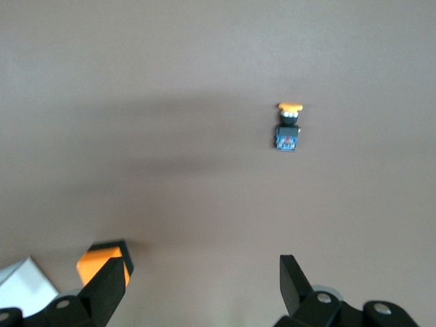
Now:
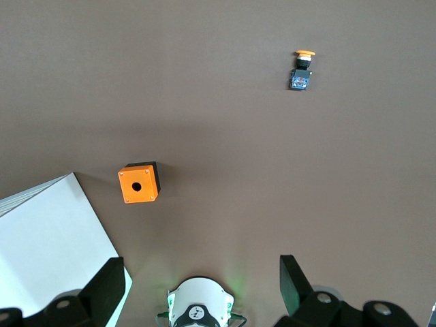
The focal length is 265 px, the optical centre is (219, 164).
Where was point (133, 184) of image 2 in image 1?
hidden
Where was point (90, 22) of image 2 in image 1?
[24, 90]
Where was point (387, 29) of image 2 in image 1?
[390, 68]
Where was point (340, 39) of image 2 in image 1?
[332, 85]
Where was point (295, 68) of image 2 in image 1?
[279, 124]
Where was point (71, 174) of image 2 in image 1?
[27, 260]
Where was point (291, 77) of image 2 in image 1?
[276, 135]
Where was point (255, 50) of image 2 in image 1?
[227, 105]
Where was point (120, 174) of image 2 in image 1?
[80, 263]
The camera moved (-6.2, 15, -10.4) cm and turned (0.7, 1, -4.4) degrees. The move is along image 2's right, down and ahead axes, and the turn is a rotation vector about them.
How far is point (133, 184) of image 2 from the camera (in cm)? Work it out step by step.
Same point in image 1: hidden, so can't triangulate
Estimated depth ~ 59.4 cm
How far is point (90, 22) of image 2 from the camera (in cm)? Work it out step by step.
Same point in image 1: (24, 90)
Lens distortion: small
Without the rotation = (24, 90) rotated by (-0.7, -1, 4.4) degrees = (24, 78)
Shift in x = 24 - 90 = -66 px
Pixels from centre = 24 - 219 = -195 px
Depth = (focal length * move right - pixels from centre * move ahead) / shift = (265 * (-6.2) - (-195) * (-10.4)) / (-66) = (-1643 - 2028) / (-66) = -3671 / (-66) = 55.6 cm
